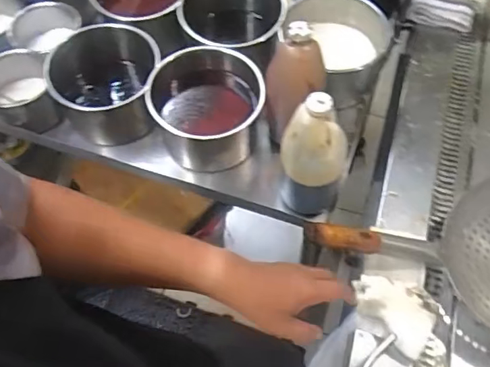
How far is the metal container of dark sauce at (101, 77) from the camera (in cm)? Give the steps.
Opposite edges: (101, 23), (102, 146)
Real size: about 20.3 cm
Apparent size = sqrt((102 - 101)^2 + (146 - 23)^2) = 123 px
Focal length: about 500 px
Distance from the camera = focal length * real size / apparent size = 500 * 20.3 / 123 = 82.5 cm
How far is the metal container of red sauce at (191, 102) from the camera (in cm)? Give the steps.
Opposite edges: (205, 45), (205, 172)
Real size: about 20.5 cm
Apparent size = 172 - 45 = 127 px
Distance from the camera = focal length * real size / apparent size = 500 * 20.5 / 127 = 80.7 cm
